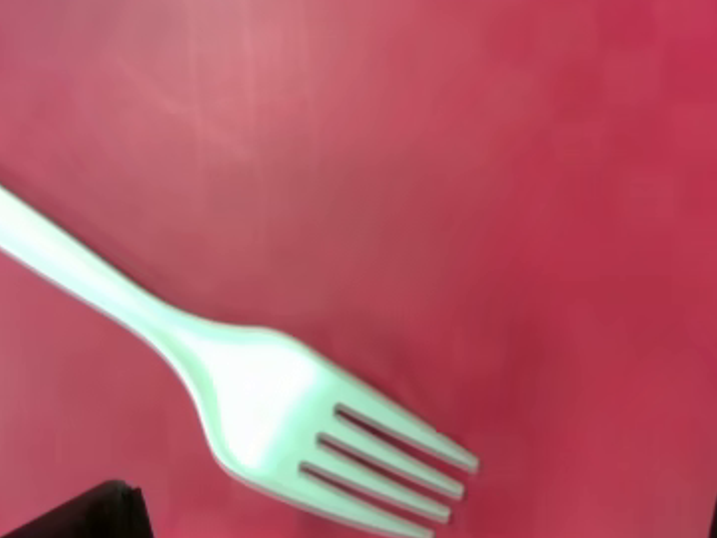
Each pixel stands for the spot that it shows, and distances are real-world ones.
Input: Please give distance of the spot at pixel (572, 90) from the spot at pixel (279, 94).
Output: 63 mm
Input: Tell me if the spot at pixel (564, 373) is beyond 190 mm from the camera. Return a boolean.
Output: false
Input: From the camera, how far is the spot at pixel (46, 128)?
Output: 152 mm
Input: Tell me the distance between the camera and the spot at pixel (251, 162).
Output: 144 mm
